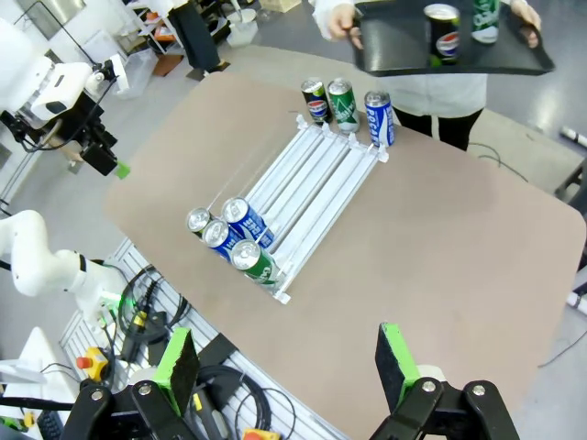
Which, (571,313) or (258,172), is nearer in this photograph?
(258,172)

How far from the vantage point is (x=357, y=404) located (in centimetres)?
51.0

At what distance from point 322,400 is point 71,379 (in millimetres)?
873

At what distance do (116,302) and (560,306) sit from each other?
3.627 ft

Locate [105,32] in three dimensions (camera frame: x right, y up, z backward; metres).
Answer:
(-2.259, 2.353, -3.044)

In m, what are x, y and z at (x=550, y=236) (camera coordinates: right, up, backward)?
(0.498, -0.013, -0.513)

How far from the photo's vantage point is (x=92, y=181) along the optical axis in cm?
256.6

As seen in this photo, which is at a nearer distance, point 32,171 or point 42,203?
point 42,203

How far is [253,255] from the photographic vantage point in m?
0.528

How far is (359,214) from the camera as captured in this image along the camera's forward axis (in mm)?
658

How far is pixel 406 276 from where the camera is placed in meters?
0.579

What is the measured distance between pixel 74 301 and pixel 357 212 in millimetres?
2268

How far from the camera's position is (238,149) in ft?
2.751

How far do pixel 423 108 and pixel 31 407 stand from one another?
1.358m

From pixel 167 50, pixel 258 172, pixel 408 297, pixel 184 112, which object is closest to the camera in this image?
pixel 408 297

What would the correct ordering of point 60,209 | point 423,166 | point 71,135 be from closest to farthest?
point 71,135 → point 423,166 → point 60,209

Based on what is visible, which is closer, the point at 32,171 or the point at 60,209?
the point at 60,209

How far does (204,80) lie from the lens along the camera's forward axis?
1045mm

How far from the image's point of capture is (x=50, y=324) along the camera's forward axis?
2029 millimetres

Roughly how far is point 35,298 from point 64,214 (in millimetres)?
808

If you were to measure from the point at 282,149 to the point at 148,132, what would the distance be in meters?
2.209

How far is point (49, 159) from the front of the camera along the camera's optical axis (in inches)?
124.14

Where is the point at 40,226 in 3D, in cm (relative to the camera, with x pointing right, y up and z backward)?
(-63.6, 0.6, -67.1)
